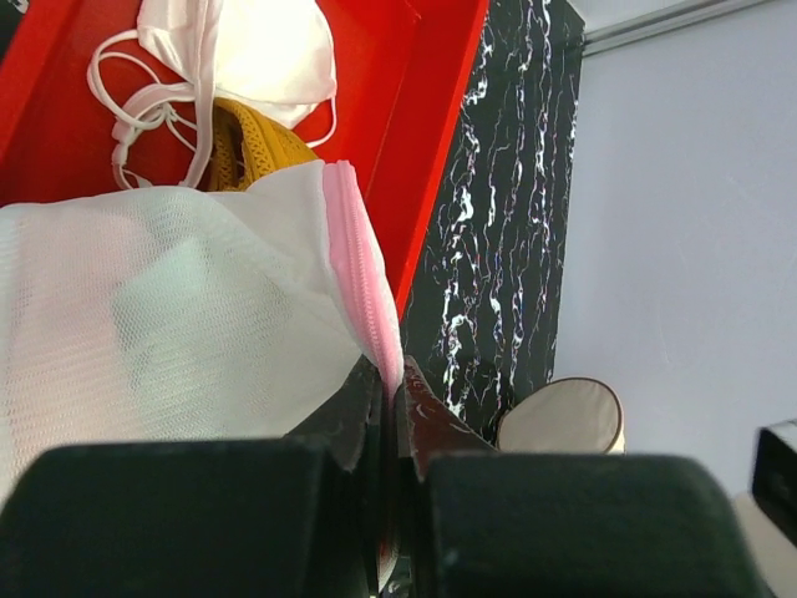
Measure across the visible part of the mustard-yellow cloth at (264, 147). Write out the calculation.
Physical size ≈ 7.3 cm
Endpoints: (213, 144), (313, 150)
Size in the image = sqrt((313 - 213)^2 + (150 - 144)^2) = 100 px
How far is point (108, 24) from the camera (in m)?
0.309
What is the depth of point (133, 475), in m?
0.033
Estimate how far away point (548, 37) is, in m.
0.701
